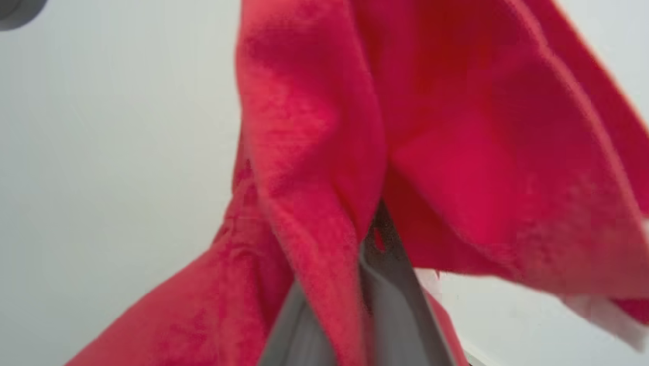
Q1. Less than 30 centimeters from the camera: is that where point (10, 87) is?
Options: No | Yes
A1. No

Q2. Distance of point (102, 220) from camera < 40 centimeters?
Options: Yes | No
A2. No

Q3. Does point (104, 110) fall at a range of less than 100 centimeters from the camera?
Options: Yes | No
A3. Yes

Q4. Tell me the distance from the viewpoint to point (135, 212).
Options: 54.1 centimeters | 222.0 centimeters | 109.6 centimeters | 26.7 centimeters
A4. 54.1 centimeters

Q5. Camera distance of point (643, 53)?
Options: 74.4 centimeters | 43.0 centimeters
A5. 43.0 centimeters

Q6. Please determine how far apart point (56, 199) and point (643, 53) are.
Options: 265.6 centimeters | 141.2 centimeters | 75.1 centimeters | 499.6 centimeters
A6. 75.1 centimeters

